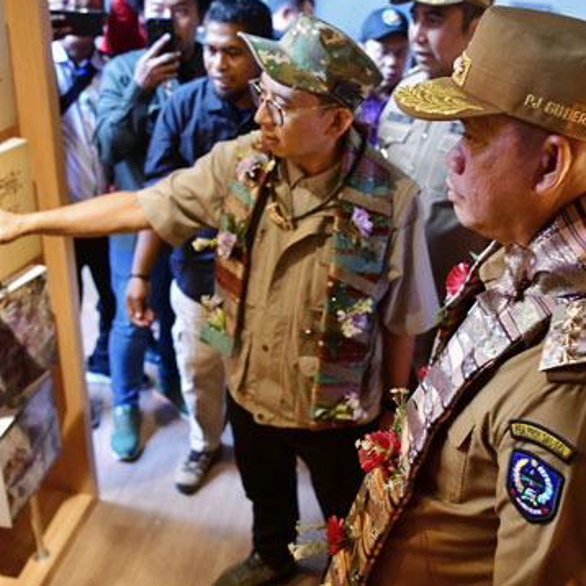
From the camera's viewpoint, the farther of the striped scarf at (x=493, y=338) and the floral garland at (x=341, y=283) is the floral garland.
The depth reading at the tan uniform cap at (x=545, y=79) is 87 centimeters.
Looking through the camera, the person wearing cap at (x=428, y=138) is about 183 centimeters away.
